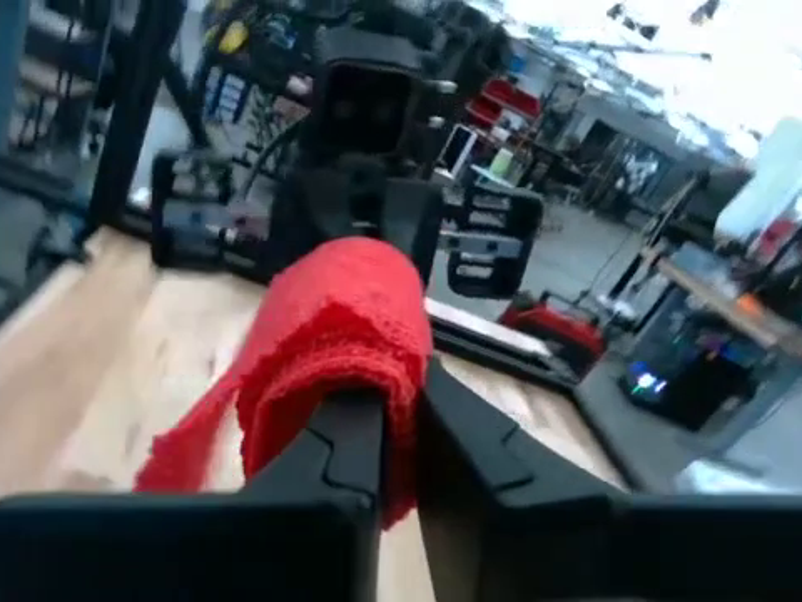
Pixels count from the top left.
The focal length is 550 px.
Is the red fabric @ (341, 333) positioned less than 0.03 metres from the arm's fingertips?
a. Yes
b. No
a
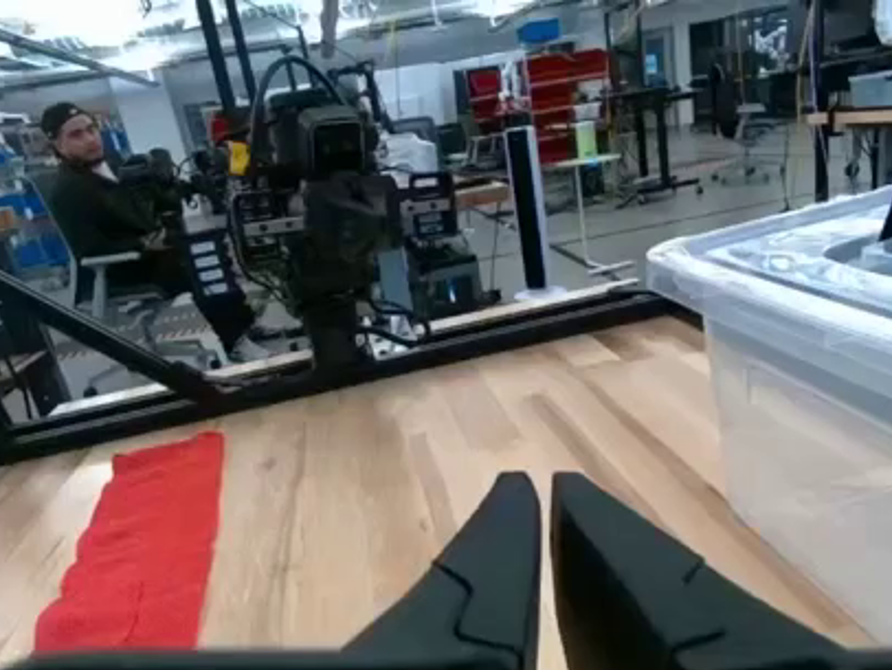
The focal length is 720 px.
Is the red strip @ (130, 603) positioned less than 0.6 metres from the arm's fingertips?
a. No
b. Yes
b
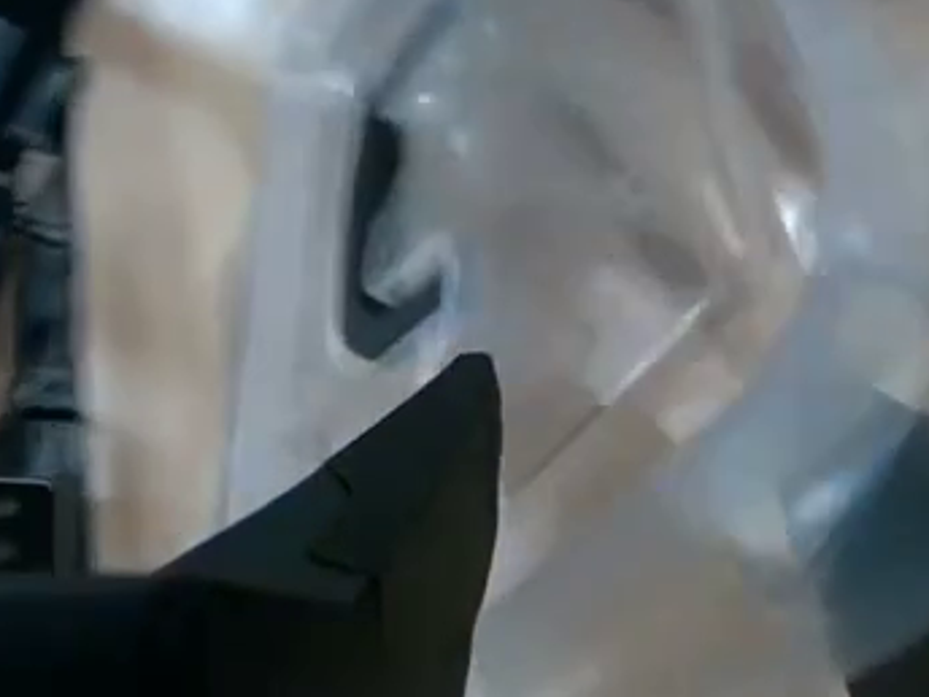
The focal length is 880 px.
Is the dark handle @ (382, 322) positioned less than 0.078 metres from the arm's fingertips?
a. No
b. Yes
a
